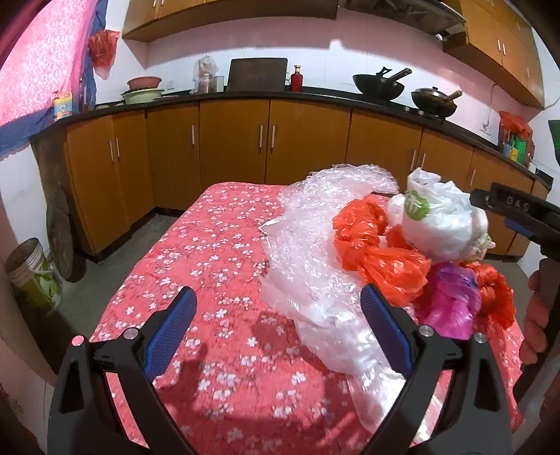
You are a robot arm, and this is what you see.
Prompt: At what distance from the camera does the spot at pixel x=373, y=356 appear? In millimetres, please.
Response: 128 mm

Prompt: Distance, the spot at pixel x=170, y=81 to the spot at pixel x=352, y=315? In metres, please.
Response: 2.003 m

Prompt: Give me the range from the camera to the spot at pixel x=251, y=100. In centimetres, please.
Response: 87.9 cm

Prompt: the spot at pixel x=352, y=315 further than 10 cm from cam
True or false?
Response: true

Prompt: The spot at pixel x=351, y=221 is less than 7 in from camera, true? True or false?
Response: false

